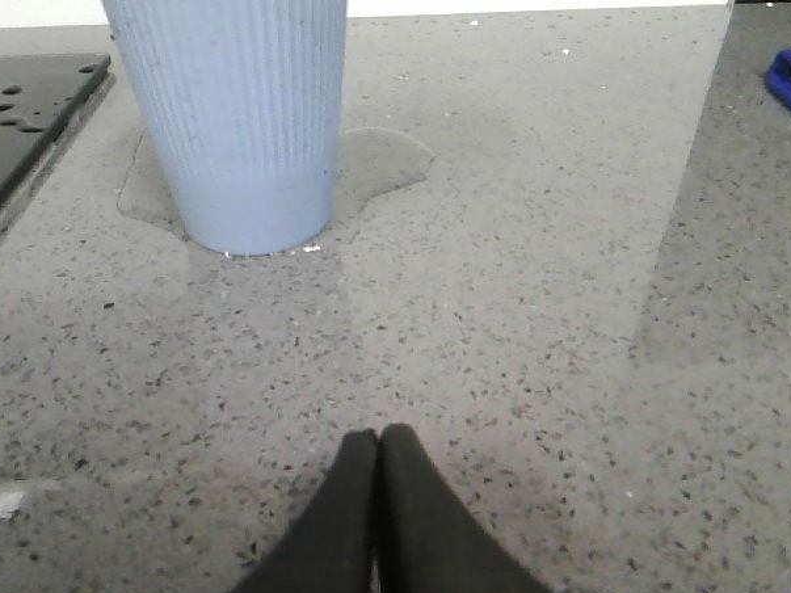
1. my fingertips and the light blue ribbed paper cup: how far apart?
About 10.9 centimeters
